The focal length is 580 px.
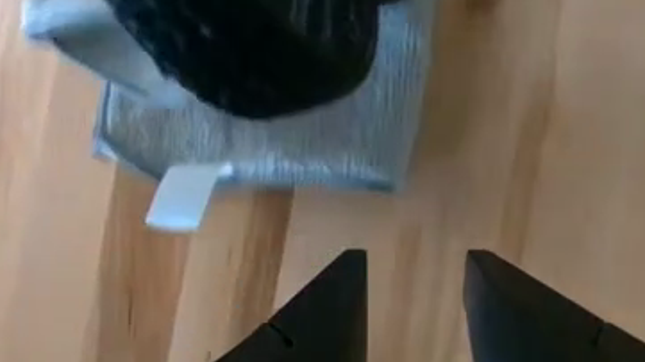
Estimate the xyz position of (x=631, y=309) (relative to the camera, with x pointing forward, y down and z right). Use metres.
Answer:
(0.211, 0.049, 0.118)

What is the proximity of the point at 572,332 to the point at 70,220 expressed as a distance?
0.260 meters

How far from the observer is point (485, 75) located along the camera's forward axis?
0.761 feet

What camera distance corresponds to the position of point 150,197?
0.890 ft

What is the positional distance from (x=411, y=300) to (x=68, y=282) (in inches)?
6.37

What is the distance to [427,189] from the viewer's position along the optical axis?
0.236m

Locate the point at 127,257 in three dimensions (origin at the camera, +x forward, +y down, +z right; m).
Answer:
(0.273, 0.035, -0.089)

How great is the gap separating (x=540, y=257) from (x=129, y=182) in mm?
185

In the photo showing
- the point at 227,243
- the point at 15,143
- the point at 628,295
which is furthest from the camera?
the point at 15,143

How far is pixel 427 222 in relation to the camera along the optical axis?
0.235m

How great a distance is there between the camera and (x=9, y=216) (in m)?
0.293

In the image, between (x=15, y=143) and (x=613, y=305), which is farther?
(x=15, y=143)

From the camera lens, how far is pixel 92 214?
11.02 inches

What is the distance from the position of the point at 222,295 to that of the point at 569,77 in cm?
17.3

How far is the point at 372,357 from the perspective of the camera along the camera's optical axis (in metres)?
0.239

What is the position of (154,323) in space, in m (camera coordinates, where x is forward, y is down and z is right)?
(0.268, 0.064, -0.075)

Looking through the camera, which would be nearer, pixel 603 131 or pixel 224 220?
pixel 603 131

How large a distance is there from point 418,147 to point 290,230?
6.6cm

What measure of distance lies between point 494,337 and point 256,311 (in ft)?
0.588

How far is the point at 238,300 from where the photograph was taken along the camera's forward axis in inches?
10.11

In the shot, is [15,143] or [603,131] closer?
[603,131]

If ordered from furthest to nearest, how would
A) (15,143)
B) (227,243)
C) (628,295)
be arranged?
(15,143)
(227,243)
(628,295)

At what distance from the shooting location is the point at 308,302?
8.1 cm
